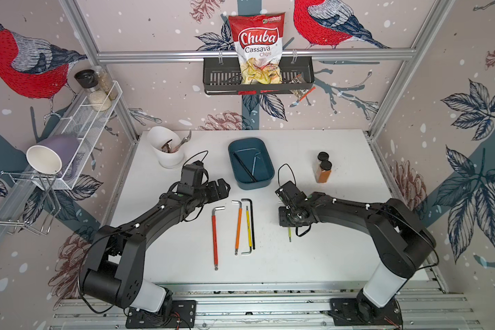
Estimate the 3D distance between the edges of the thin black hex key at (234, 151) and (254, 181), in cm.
17.7
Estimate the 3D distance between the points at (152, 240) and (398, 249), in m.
0.489
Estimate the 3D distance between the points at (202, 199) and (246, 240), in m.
0.248
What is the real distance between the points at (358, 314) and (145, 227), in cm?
65.6
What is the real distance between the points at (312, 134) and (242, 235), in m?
0.633
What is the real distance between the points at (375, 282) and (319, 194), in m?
0.241
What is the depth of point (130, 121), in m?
1.205
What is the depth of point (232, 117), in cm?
122.4
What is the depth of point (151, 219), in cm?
53.9
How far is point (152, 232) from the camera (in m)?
0.522
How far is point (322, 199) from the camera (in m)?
0.668
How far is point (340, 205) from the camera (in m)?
0.598
